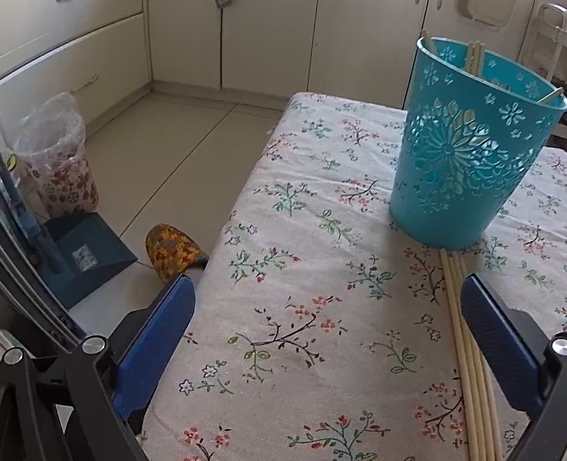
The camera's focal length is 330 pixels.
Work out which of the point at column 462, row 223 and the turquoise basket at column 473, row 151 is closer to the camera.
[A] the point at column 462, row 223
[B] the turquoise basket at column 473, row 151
[B]
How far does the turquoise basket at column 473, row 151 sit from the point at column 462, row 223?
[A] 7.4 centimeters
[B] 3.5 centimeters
[A]
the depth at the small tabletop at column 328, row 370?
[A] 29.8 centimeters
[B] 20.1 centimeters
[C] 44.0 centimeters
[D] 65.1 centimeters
[B]
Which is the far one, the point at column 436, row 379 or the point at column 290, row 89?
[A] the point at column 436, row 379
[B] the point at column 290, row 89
[B]
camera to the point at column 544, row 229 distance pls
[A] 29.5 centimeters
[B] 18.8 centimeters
[A]
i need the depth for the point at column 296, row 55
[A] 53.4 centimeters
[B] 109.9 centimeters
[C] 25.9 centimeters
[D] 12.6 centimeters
[B]
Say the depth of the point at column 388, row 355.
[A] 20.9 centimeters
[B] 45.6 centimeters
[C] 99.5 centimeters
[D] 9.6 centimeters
[A]
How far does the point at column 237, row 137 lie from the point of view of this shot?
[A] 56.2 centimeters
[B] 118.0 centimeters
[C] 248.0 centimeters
[B]
